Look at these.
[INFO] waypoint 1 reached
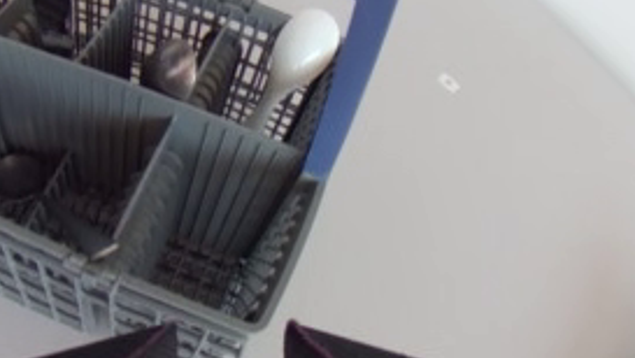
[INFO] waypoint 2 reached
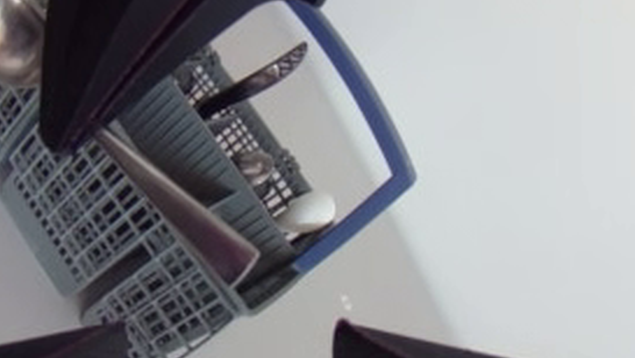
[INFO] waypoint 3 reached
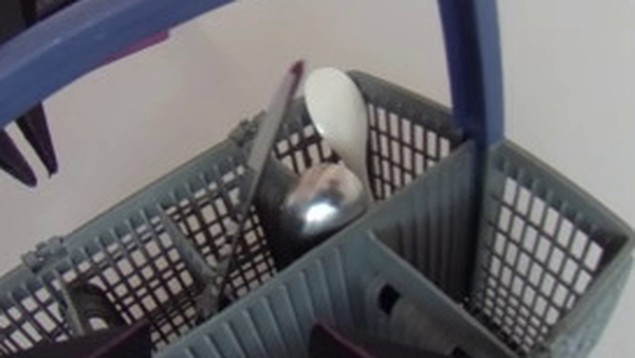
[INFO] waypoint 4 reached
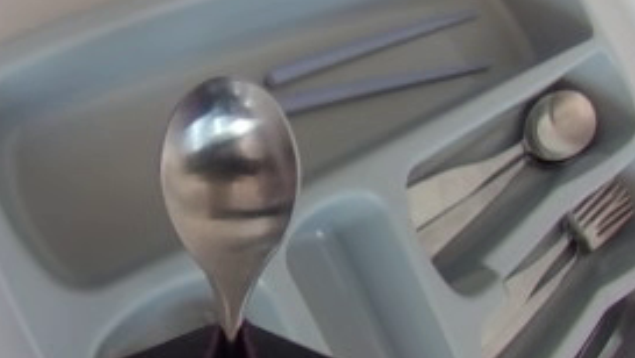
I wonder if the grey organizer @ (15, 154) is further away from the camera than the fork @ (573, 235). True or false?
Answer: False.
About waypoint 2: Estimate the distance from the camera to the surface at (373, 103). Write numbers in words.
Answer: Twenty-eight centimetres.
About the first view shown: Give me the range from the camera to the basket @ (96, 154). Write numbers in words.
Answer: Twenty-four centimetres.
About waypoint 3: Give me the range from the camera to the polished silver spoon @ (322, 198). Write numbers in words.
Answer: Eighteen centimetres.
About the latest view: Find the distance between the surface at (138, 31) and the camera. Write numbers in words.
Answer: Seventeen centimetres.
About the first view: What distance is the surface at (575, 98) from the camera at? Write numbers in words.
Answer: Fifty-two centimetres.
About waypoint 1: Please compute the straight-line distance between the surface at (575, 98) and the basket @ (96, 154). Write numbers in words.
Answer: Forty-eight centimetres.
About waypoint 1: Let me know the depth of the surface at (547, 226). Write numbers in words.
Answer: Forty centimetres.
